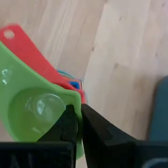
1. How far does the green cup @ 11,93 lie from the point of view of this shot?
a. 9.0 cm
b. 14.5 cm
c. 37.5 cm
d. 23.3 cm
a
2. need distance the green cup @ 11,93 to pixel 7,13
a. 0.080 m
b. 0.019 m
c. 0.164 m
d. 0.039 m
c
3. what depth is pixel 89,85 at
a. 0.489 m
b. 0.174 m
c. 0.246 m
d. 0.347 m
c
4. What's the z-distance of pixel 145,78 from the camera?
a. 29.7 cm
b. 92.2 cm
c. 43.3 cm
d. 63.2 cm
a
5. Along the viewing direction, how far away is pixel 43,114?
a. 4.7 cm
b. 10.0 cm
b
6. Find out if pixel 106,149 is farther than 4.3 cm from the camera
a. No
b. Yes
b
